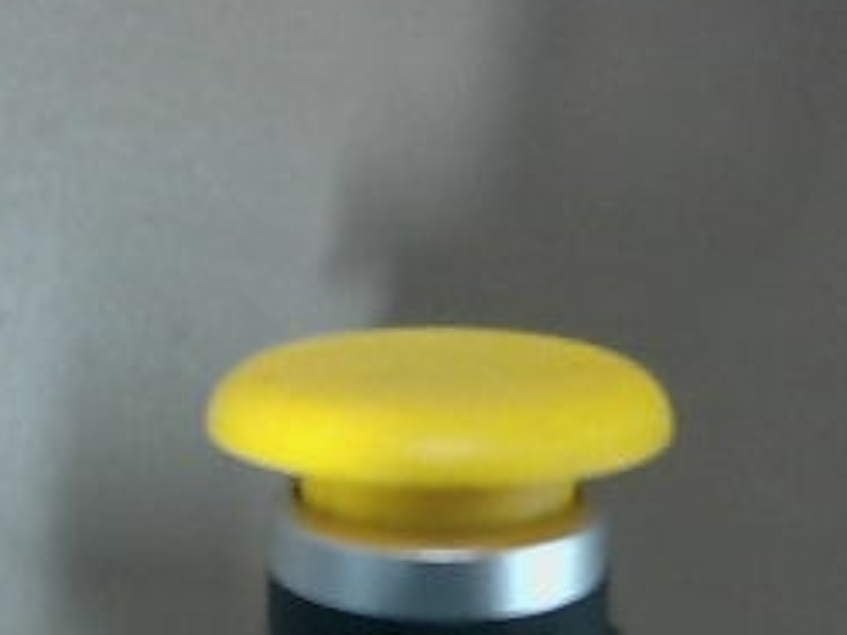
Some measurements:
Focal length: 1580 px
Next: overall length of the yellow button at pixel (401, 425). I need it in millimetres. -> 41 mm
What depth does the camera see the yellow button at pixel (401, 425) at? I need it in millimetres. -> 131 mm
